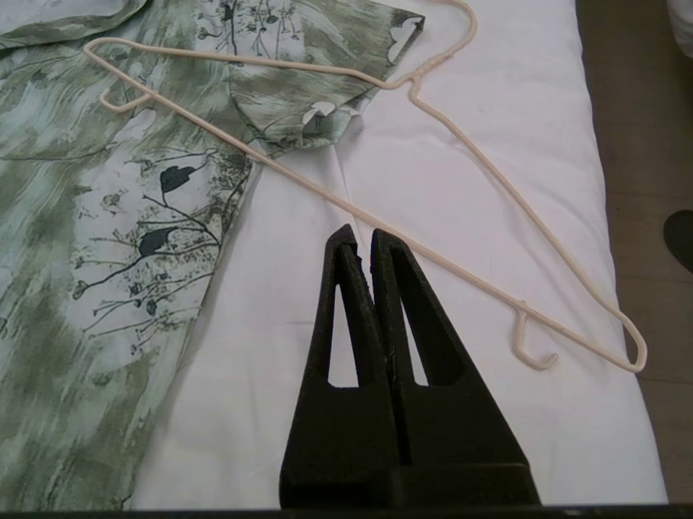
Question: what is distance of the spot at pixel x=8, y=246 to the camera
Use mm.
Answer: 257

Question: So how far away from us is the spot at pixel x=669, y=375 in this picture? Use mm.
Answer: 847

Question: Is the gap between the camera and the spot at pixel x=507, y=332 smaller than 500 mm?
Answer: yes

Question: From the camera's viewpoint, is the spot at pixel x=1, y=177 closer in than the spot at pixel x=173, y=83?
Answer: yes

